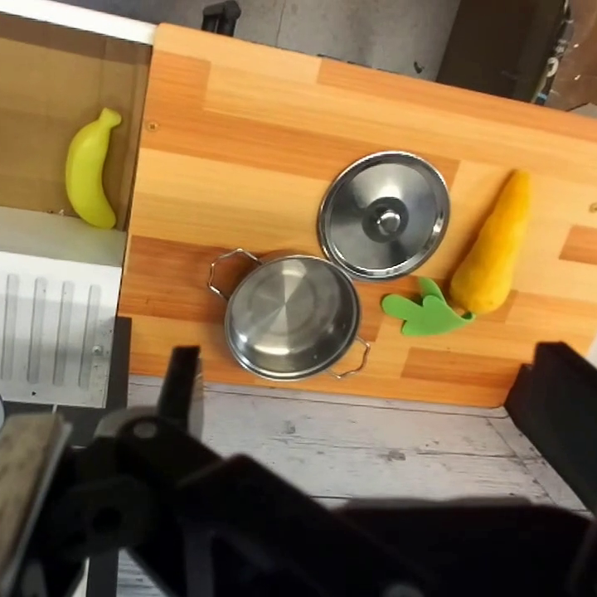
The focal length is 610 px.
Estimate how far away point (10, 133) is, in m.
0.470
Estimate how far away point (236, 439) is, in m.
0.417
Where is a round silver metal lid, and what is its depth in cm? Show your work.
Position in the image: (385, 206)
Edges: (345, 269), (424, 160)
Apparent size = √((424 − 345)² + (269 − 160)²) = 135 px
Actual size ≈ 9.4 cm
Depth = focal length × actual size / apparent size = 610 × 9.4 / 135 = 42.5 cm
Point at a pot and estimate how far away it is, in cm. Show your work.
Position in the image: (293, 309)
Edges: (225, 314), (360, 314)
Apparent size = 360 − 225 = 135 px
Actual size ≈ 9.8 cm
Depth = focal length × actual size / apparent size = 610 × 9.8 / 135 = 44.3 cm
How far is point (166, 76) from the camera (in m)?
0.378
